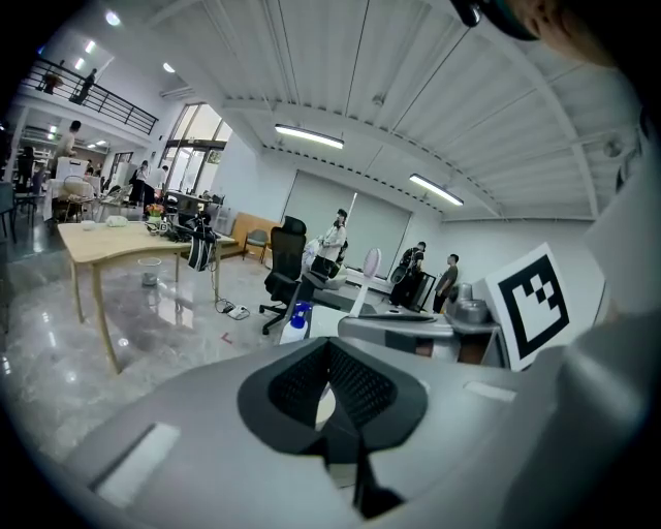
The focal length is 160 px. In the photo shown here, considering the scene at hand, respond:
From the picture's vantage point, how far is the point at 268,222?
3867 mm

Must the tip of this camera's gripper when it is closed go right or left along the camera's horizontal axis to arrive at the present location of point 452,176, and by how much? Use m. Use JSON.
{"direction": "right", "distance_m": 2.055}

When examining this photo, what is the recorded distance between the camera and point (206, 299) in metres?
1.53

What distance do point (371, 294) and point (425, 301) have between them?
143.5cm

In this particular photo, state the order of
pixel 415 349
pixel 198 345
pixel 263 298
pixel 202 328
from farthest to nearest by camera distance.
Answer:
pixel 263 298 > pixel 202 328 > pixel 198 345 > pixel 415 349

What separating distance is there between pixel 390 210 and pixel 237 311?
168.52 inches

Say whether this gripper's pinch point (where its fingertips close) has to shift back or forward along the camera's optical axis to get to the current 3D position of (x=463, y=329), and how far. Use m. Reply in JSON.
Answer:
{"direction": "back", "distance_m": 0.022}

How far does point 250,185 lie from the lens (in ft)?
12.45

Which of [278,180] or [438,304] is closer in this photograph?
[438,304]

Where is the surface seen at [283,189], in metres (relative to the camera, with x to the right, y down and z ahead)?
(-1.248, -2.013, 3.907)

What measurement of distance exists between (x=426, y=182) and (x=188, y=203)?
5124 mm

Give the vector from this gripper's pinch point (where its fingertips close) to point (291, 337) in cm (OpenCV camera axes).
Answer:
(-8.5, 9.7, 18.7)

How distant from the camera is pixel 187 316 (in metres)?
1.15

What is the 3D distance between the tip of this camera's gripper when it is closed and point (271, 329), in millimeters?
1682

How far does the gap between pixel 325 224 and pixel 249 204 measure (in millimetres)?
2203

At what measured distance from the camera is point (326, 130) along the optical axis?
2339 millimetres

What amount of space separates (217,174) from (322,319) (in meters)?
5.24

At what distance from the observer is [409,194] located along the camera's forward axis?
12.736 ft

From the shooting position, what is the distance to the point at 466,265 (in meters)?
3.02

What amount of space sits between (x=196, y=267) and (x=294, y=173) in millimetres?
3782

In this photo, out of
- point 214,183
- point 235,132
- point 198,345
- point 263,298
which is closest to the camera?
point 198,345

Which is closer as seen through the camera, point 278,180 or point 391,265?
point 278,180

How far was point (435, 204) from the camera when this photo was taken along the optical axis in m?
3.73

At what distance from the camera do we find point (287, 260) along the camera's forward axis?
65.56 inches

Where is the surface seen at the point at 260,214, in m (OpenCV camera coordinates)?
(-1.874, -1.348, 3.949)

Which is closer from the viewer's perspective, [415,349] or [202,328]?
[415,349]

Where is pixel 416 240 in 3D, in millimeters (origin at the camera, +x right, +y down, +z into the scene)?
(2537, -686, 4175)
